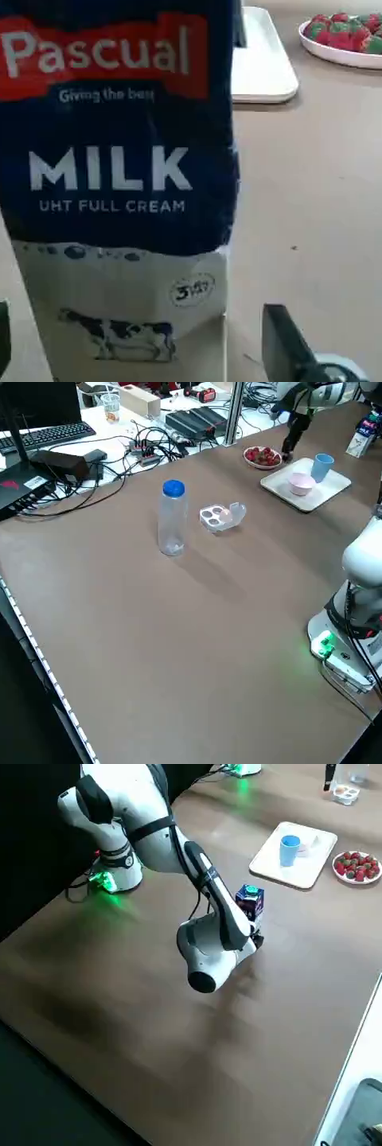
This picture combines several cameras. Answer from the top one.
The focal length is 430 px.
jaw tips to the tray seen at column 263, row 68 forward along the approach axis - 38.8 cm
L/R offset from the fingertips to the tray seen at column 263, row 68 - right 13.1 cm
